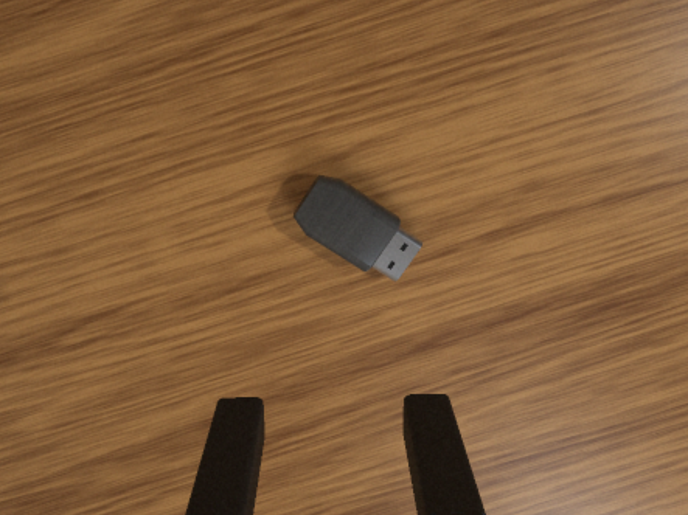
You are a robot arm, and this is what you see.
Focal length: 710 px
Operator: how far past the point at x=547, y=22 is the point at x=681, y=402, depth-wise
1) 7.0 cm
2) 3.7 cm
Robot: 2
Operator: Depth estimate for the point at x=210, y=202, please.
1) 10.0 cm
2) 21.2 cm
3) 4.7 cm
Robot: 2
Operator: Does the plug located at x=356, y=227 fall at a range of less than 40 cm from the camera?
1) No
2) Yes
Robot: 2
Operator: Compute the depth of the point at x=511, y=304 in camera coordinates.
1) 7.5 cm
2) 22.6 cm
3) 39.3 cm
4) 13.0 cm
Robot: 2
Operator: At what distance from the camera does the point at x=421, y=275 appear?
1) 14.0 cm
2) 22.2 cm
3) 8.8 cm
Robot: 2
Operator: How far is the point at x=330, y=259 from me, looking through this camera?
1) 21.9 cm
2) 9.6 cm
3) 33.1 cm
4) 14.5 cm
Robot: 1
